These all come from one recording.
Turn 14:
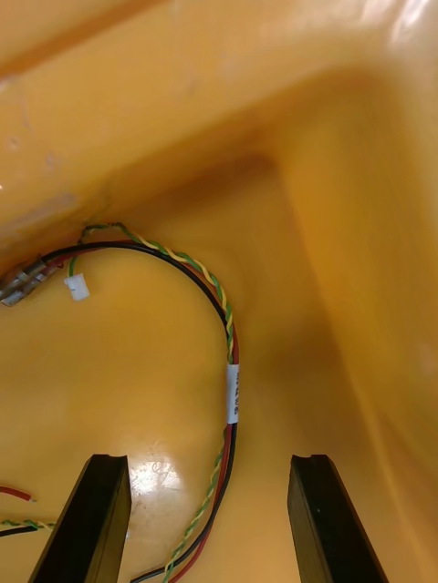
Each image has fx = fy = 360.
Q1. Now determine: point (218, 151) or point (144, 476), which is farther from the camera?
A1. point (144, 476)

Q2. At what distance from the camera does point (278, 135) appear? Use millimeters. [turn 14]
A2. 108

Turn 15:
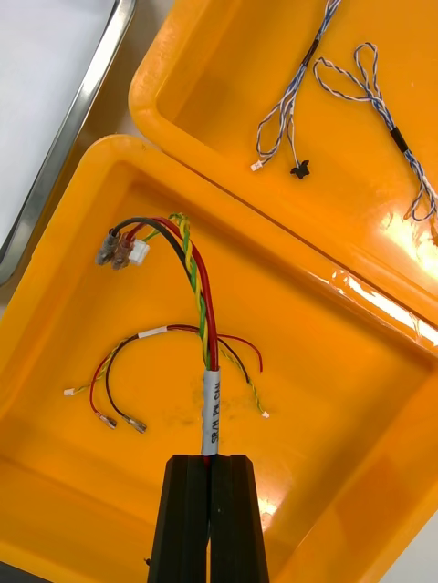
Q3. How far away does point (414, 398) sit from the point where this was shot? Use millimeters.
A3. 320

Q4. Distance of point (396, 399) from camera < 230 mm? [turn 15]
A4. No.

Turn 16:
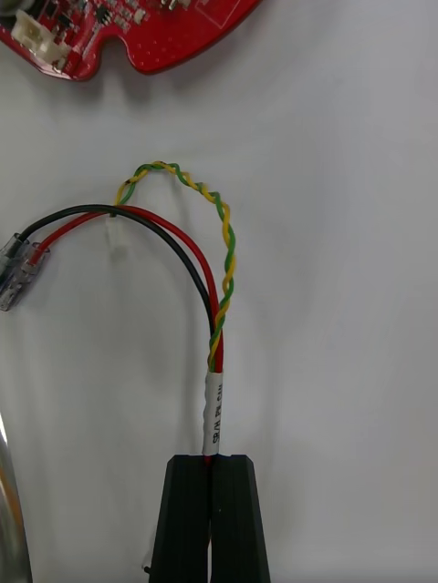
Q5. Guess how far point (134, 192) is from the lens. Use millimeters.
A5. 99

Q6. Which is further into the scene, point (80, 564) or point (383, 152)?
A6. point (80, 564)

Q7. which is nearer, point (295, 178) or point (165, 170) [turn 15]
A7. point (165, 170)

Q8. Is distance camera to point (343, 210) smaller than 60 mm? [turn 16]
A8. No.

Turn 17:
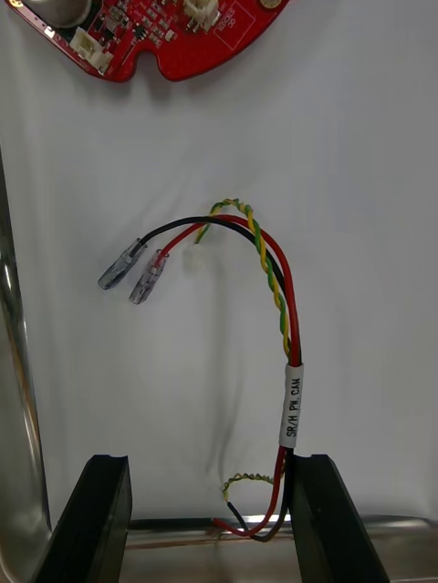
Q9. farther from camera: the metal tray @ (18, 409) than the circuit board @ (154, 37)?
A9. Yes.

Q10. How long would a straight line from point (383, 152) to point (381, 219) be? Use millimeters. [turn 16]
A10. 19

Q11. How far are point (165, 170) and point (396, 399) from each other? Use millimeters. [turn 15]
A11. 279

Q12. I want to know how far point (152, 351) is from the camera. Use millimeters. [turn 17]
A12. 148

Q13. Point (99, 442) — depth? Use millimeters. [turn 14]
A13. 135

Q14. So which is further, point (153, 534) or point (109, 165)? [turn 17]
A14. point (153, 534)

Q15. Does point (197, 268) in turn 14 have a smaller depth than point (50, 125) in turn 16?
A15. No.

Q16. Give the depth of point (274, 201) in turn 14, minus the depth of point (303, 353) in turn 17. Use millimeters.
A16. -41

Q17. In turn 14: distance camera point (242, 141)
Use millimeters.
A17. 108

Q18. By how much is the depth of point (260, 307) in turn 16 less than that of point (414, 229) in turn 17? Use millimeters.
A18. 25

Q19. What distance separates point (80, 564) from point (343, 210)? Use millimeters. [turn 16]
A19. 171

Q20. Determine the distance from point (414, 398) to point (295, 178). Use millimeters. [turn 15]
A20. 221

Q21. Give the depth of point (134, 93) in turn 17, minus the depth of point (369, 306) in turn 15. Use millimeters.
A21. -120

